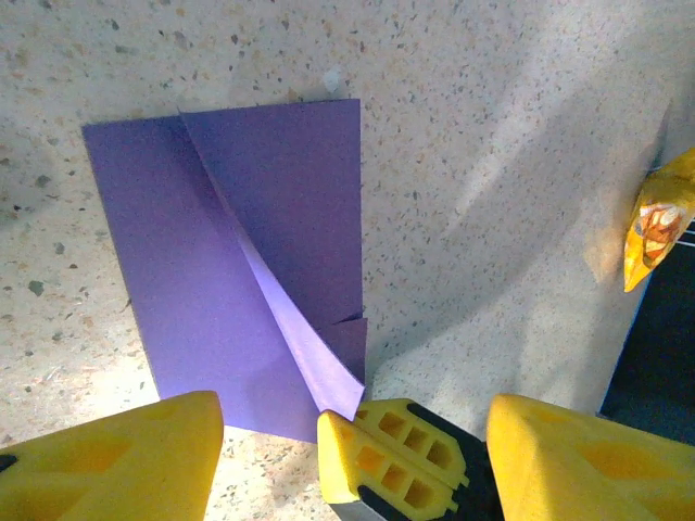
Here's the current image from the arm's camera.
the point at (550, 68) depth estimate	26.3 cm
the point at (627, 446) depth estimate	6.8 cm
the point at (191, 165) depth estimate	13.2 cm
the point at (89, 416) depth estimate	13.2 cm
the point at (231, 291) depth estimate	15.3 cm
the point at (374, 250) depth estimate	19.9 cm
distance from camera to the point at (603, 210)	40.0 cm
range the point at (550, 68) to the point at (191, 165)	23.8 cm
